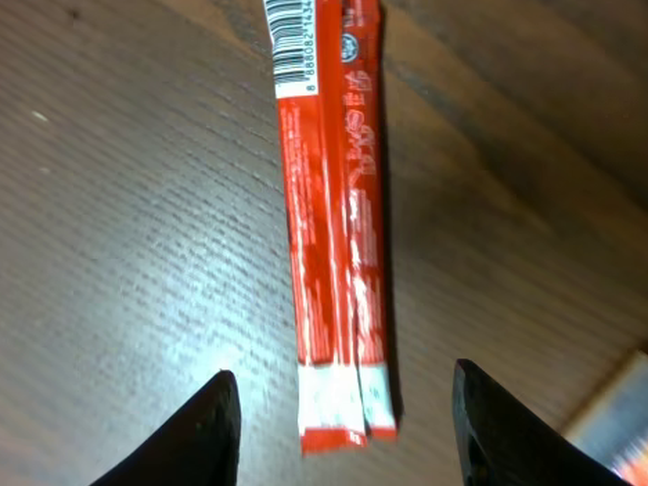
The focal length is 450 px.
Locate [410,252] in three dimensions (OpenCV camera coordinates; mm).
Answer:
(27, 3, 142)

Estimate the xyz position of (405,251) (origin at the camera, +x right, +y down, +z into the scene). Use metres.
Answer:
(0.026, 0.003, 0.142)

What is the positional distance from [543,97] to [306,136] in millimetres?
69

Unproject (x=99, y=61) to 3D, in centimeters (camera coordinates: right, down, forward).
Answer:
(-7.2, -5.8, 14.5)

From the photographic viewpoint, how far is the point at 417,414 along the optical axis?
0.504 feet

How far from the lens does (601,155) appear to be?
0.415 feet

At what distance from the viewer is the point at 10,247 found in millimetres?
166

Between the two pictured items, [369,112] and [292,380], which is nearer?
[369,112]

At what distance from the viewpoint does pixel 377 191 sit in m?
0.137

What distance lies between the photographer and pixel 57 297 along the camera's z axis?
167mm

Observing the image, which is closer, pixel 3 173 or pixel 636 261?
pixel 636 261

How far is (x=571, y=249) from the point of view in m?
0.134

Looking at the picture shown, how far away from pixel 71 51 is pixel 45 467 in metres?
0.162

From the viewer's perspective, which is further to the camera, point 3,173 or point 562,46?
point 3,173

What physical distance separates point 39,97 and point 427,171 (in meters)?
0.130

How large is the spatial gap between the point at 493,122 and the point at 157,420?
158mm

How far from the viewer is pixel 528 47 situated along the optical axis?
124 millimetres

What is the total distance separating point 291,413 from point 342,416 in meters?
0.022

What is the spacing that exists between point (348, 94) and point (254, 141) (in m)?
0.034

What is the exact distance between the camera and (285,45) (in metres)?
0.130

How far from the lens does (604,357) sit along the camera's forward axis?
0.139 m
